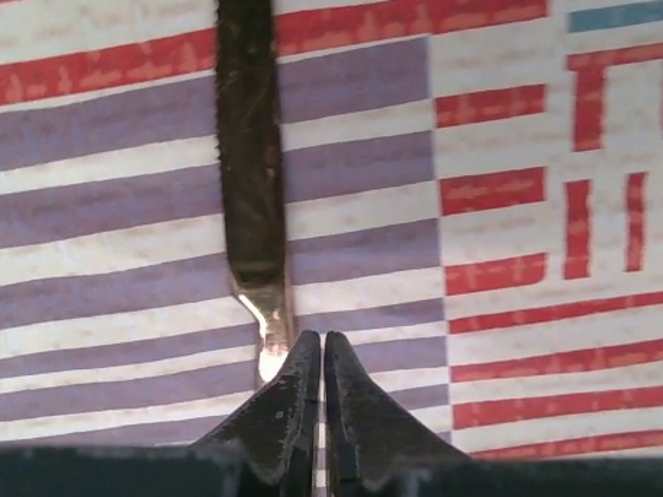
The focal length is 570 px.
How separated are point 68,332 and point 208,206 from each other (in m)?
0.065

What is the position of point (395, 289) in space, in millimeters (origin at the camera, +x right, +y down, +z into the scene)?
(20, 13, 181)

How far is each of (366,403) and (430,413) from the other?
0.110 metres

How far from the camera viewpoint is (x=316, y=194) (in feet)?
0.565

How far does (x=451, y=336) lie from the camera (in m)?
0.186

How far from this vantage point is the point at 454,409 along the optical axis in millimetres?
195

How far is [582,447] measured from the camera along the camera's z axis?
0.200 metres

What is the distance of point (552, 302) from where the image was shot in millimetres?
182

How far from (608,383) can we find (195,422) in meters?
0.143

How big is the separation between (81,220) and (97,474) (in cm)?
15.7

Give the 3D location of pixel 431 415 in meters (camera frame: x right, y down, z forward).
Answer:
(0.035, 0.058, 0.196)

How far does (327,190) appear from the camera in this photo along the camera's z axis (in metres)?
0.172

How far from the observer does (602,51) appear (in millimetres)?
160

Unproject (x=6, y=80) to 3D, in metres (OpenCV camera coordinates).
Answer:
(-0.093, -0.048, 0.162)

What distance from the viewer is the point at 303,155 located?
6.64 inches

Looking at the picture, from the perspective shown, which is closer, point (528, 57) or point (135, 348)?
point (528, 57)

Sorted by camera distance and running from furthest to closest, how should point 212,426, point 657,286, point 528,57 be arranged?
point 657,286 > point 528,57 > point 212,426

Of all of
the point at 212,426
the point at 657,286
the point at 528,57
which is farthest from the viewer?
the point at 657,286

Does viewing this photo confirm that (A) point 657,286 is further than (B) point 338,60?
Yes

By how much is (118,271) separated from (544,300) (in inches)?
5.39

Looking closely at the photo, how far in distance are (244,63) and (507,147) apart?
7.9 centimetres

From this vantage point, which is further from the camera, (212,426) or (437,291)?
(437,291)

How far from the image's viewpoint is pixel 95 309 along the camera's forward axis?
0.601 ft
